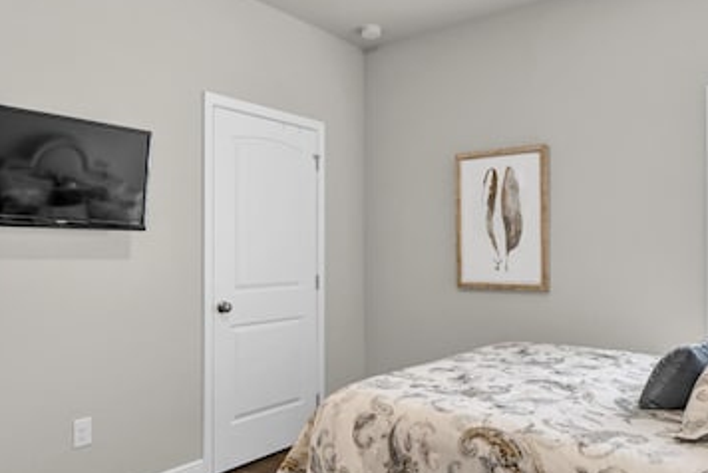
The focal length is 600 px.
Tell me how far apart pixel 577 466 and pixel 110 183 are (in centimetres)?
221

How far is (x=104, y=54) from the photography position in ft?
9.41

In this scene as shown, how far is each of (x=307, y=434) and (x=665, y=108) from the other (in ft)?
7.92

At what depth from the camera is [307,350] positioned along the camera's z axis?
154 inches

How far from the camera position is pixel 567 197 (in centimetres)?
336

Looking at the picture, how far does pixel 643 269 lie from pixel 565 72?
1.19 meters

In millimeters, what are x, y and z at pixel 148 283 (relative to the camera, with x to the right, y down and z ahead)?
(-1004, 231, 3027)

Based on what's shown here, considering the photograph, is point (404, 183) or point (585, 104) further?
point (404, 183)

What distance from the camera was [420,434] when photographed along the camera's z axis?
1.81 metres

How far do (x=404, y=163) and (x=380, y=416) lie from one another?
8.03ft

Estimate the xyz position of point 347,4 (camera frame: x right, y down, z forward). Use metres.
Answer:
(-0.03, -1.39, 3.61)

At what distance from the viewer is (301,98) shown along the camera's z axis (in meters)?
3.87

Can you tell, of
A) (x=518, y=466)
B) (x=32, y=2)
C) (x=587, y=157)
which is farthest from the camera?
(x=587, y=157)

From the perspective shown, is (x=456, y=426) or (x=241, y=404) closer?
(x=456, y=426)

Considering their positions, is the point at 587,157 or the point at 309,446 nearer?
the point at 309,446

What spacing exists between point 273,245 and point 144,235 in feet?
2.81

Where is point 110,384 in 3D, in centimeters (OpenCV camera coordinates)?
(-113, 69, 288)

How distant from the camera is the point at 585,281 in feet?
10.8

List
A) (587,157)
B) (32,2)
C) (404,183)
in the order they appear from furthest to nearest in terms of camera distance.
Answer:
1. (404,183)
2. (587,157)
3. (32,2)

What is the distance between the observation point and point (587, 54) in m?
3.28

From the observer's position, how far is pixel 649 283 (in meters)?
3.05

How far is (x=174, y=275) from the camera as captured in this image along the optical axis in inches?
123

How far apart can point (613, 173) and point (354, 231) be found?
1.79m
